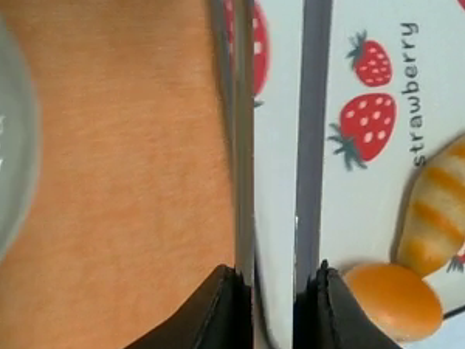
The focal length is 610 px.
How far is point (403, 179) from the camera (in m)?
0.459
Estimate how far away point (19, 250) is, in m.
0.310
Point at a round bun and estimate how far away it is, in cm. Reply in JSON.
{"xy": [399, 301], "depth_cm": 40.8}
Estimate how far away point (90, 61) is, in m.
0.319
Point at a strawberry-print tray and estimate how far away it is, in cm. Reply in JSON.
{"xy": [422, 53], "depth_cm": 45.8}
